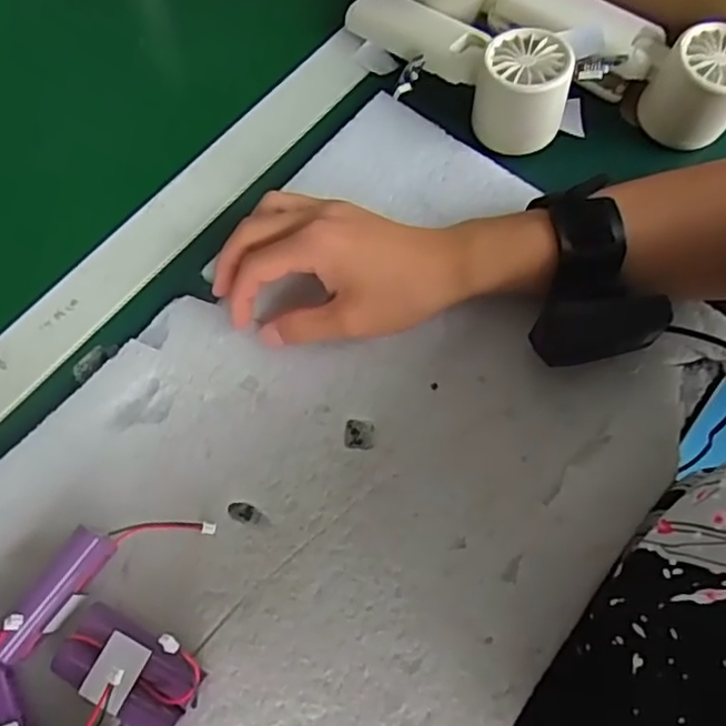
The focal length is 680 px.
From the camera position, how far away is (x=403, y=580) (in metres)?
0.346

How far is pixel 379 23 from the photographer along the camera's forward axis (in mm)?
466

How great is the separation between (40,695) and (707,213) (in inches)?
16.40

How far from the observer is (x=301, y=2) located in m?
0.833

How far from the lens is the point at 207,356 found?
0.383 m

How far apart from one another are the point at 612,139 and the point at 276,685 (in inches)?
15.31

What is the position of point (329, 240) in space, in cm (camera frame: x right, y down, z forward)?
(-1.8, -6.3, 35.1)

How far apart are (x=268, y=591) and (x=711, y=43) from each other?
408mm

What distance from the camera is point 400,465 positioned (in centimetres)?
36.9

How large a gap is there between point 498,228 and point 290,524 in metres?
0.193

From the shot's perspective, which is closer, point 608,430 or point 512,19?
point 608,430

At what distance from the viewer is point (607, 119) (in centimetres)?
46.7

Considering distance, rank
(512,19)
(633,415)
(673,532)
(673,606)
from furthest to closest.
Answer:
(512,19) → (633,415) → (673,532) → (673,606)

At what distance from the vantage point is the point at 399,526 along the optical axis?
14.02 inches

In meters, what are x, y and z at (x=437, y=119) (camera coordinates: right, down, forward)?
(0.048, -0.159, 0.448)

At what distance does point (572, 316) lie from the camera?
36.9 centimetres

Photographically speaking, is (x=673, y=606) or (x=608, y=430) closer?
(x=673, y=606)

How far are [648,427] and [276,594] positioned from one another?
0.721 feet

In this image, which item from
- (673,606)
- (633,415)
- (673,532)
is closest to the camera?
(673,606)

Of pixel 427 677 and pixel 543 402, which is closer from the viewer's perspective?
pixel 427 677

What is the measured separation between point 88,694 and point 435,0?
460 mm

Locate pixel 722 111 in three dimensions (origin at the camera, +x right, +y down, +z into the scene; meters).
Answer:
(0.216, -0.152, 0.425)

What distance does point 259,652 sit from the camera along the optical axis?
330 millimetres
